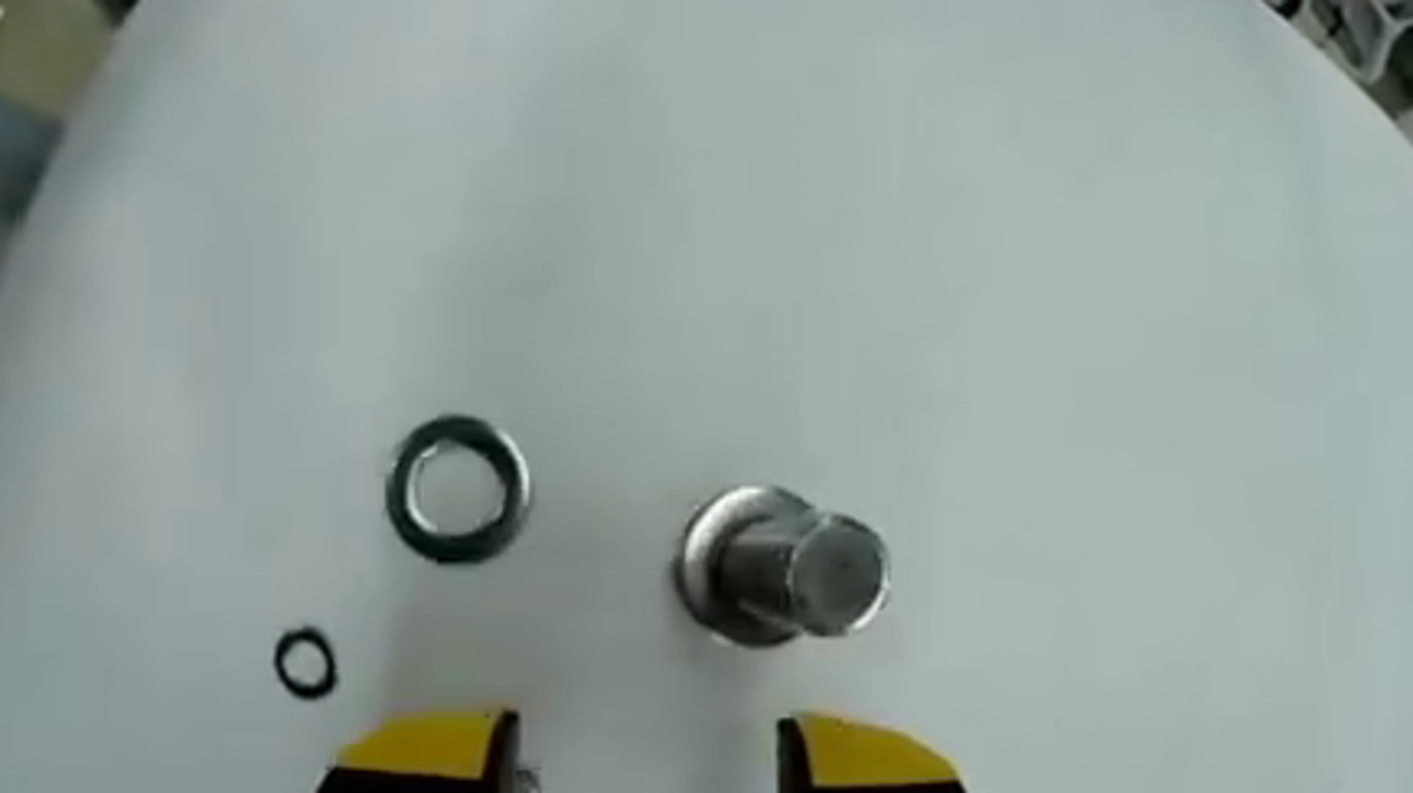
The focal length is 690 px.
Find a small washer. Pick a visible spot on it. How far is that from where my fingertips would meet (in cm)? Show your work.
Where the fingertips would meet: pixel (641, 736), depth ≈ 12.5 cm
Small washer: pixel (468, 435), depth ≈ 16.3 cm
Forward = object depth − fingertip depth = 16.3 − 12.5 = 3.8 cm
Right of the fingertips ≈ -4.0 cm
Down from the fingertips ≈ -5.8 cm
Distance = √(forward² + right² + down²) = √(3.8² + (-4.0)² + (-5.8)²) = 8.0 cm
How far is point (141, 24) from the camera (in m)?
0.190
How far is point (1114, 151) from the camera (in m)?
0.189
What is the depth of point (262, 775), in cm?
14.6
